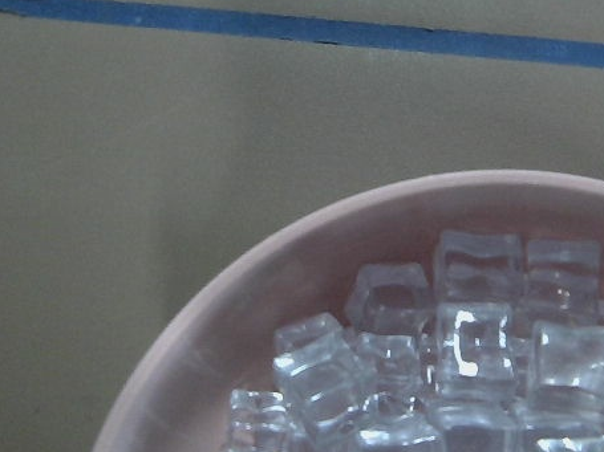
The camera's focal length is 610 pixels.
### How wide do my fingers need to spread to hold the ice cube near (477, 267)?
~26 mm

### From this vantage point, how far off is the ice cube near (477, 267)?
~186 mm

